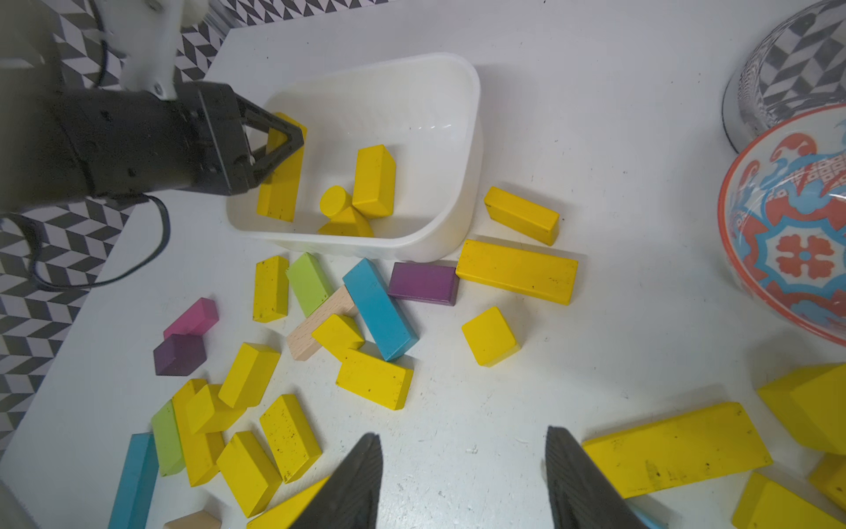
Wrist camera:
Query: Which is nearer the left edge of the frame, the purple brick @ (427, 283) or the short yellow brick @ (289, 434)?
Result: the short yellow brick
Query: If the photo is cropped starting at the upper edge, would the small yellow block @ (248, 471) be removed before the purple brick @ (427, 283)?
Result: no
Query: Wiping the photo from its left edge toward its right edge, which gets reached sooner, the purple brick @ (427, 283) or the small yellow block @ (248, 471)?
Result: the small yellow block
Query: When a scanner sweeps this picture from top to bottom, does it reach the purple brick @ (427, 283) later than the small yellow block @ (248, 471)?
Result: no
